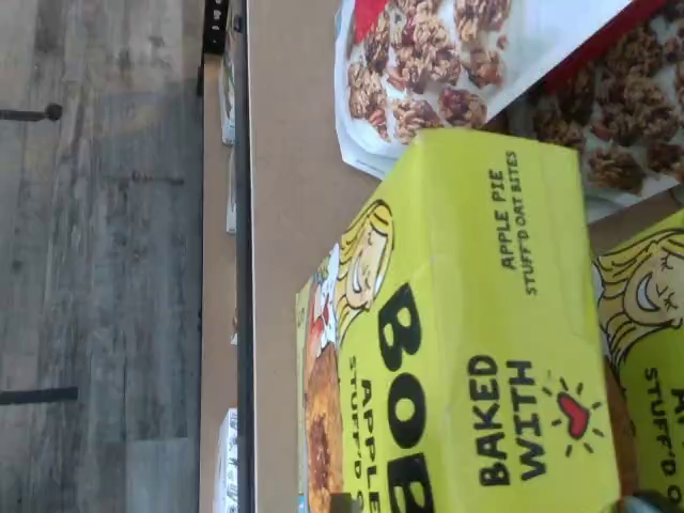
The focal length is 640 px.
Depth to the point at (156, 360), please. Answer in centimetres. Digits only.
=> 99.2
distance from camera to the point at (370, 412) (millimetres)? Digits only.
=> 186
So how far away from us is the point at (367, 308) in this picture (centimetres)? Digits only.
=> 19.6
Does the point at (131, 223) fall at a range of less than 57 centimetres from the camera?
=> No
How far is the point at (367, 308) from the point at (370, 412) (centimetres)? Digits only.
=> 3.1
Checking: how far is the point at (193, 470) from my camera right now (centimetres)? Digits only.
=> 95.0
